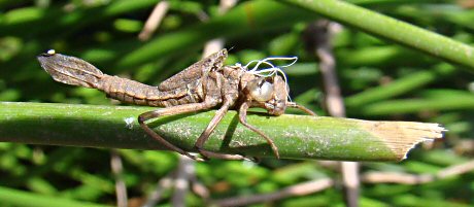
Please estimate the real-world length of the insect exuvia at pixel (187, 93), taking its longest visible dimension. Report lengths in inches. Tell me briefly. 0.9 in.
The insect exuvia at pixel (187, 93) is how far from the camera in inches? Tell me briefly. 3.4 in or so.
